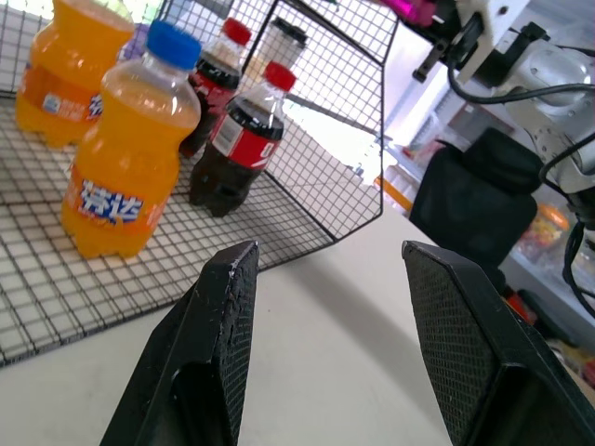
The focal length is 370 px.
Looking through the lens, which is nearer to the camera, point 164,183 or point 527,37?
point 164,183

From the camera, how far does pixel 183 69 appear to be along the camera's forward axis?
0.205 meters

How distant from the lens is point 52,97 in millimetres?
272

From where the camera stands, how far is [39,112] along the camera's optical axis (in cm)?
27.9

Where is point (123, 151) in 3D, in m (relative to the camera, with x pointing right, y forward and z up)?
(-0.100, 0.210, 0.042)

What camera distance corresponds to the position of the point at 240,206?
16.00 inches

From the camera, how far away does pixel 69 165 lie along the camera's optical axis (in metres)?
0.298

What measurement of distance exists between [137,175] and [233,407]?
18.0 centimetres

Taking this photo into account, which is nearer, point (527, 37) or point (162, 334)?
point (162, 334)

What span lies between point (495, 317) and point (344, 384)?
9.98 inches

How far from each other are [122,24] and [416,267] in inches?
11.42

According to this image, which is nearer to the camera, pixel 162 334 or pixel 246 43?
pixel 162 334

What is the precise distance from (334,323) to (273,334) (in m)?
0.076

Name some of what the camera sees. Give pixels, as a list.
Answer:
- black chair (469, 199)

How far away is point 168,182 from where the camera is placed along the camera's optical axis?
234 millimetres

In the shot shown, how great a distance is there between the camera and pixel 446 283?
0.251 feet

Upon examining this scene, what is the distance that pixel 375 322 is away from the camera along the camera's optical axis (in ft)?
1.256

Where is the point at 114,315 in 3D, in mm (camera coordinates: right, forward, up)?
(-113, 225, -57)
